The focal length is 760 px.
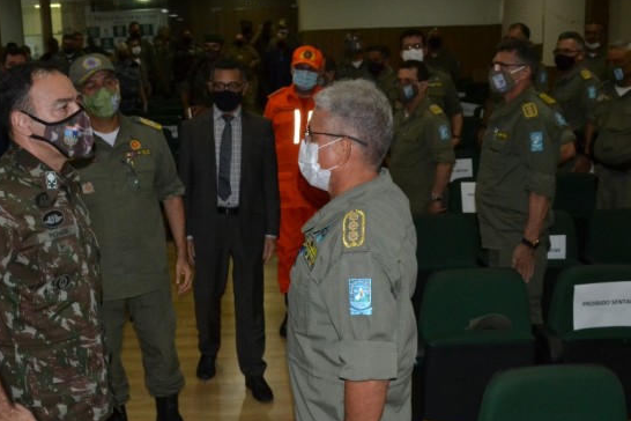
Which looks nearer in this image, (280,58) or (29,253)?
(29,253)

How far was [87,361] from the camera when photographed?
206 cm

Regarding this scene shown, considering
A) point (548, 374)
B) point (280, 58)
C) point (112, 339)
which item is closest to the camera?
point (548, 374)

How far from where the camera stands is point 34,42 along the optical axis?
19.6 metres

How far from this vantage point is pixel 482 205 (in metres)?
3.99

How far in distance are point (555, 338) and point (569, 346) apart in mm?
63

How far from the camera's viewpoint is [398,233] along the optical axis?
175 cm

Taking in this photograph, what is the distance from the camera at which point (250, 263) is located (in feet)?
12.6

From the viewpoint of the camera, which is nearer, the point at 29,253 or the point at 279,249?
the point at 29,253

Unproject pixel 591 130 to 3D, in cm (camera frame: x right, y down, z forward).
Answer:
(233, -68, 678)

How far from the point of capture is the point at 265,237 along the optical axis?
3879 mm

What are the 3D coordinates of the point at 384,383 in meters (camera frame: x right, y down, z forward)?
(0.15, 0.38, 1.69)

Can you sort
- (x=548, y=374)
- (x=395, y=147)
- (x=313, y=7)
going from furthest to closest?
(x=313, y=7) > (x=395, y=147) > (x=548, y=374)

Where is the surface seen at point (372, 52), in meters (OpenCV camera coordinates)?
(0.60, -1.67, 8.29)

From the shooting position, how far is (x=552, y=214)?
4.20 metres

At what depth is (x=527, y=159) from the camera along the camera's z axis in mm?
3674

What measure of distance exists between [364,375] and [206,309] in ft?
8.03

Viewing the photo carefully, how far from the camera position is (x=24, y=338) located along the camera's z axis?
6.34ft

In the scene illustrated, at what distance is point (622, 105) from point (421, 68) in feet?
5.83

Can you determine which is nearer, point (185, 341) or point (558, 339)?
point (558, 339)

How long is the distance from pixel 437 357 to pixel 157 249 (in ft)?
4.08

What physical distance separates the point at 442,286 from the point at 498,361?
38 centimetres

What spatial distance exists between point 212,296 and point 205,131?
857mm
